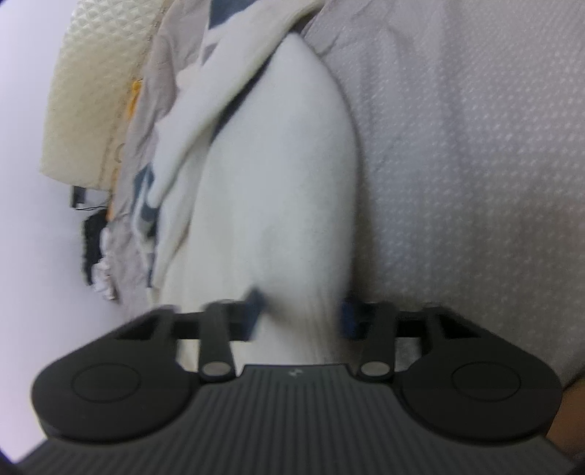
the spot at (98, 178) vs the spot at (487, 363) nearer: the spot at (487, 363)
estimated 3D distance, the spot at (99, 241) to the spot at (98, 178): 13.9 in
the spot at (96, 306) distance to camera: 42.8 in
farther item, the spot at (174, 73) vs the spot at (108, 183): the spot at (108, 183)
